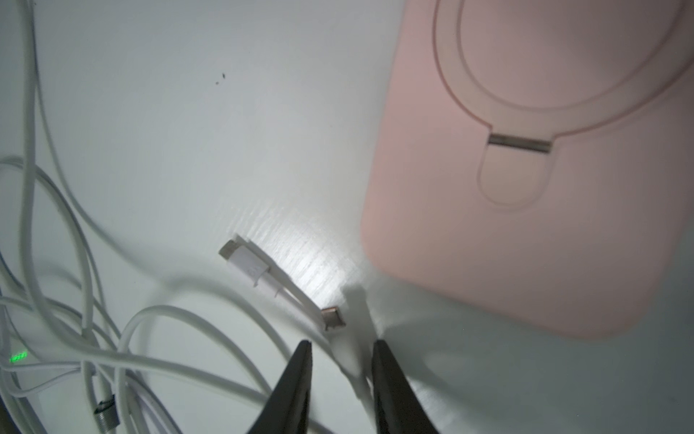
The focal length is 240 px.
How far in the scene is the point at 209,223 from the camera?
121mm

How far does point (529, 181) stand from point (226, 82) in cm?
11.9

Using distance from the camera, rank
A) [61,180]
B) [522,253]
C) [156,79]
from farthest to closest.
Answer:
1. [61,180]
2. [156,79]
3. [522,253]

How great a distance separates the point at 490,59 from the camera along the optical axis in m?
0.066

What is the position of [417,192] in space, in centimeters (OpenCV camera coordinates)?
(2.4, -0.6, 7.8)

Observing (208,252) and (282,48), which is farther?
(208,252)

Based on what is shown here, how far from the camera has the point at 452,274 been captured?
78mm

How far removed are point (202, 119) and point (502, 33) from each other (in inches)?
4.67

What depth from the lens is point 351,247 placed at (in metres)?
0.096

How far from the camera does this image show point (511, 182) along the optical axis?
69 millimetres

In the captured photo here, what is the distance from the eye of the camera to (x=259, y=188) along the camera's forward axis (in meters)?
0.108

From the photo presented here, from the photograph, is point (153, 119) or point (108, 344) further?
point (108, 344)

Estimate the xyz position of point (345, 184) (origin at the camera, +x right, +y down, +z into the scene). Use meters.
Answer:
(0.001, -0.011, 0.094)

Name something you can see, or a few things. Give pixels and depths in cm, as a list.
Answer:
- pink phone (525,225): 6.9 cm

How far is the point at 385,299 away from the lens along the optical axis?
0.309 feet

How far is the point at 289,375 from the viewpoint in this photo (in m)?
0.074

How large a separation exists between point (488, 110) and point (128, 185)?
17.7cm

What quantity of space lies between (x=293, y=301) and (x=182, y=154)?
0.087 metres
